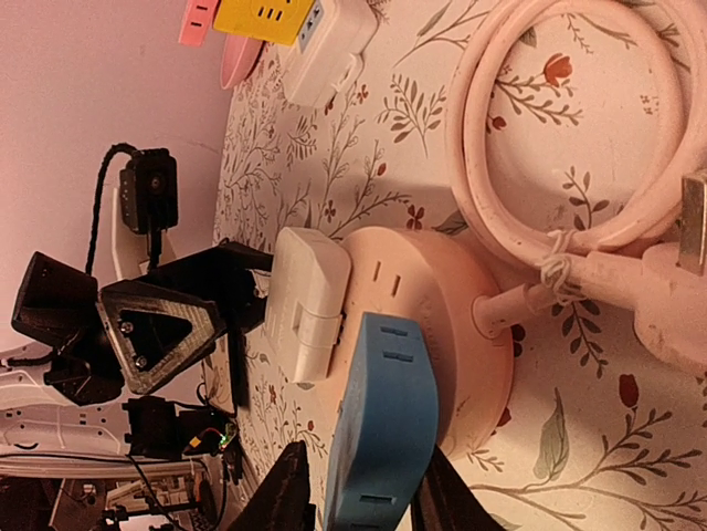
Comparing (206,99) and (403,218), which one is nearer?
(403,218)

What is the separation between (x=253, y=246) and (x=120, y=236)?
172mm

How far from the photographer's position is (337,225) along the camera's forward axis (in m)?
0.228

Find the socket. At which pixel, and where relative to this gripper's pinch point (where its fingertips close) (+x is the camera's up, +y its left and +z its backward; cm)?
[442,299], offset (4.2, -2.4, -1.6)

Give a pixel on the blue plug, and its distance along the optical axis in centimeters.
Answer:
(381, 420), 7.9 centimeters

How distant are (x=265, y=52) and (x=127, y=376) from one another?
0.399 meters

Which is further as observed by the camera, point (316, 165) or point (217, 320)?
point (316, 165)

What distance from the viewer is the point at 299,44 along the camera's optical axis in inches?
8.65

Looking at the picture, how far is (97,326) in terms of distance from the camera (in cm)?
24.2

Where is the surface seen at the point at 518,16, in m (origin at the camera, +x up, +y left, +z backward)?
(0.094, -0.062, -0.113)

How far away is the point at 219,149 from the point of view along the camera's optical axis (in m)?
0.636

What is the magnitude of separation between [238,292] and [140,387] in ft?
0.327

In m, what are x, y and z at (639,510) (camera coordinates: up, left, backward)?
(-0.071, -0.081, -0.070)

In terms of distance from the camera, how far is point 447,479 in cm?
7.0

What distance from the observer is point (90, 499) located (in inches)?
27.79

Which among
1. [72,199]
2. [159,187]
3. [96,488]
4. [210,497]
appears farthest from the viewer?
[96,488]

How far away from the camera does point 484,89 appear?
0.127 meters

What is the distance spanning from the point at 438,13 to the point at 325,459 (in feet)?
0.890

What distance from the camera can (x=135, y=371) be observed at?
0.587 feet

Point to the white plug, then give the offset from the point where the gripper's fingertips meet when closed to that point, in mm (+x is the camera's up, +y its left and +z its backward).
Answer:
(304,299), offset (37, 23, -62)
